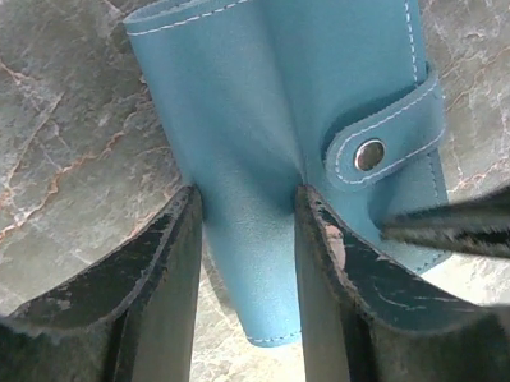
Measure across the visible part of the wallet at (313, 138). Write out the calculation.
Real span ≈ 7.2 cm
Opposite edges: (195, 183), (441, 91)
Span in the image = √((441 − 195)² + (183 − 91)²) = 263 px
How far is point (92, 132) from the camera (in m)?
0.142
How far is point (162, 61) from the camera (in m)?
0.128
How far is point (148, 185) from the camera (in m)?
0.153
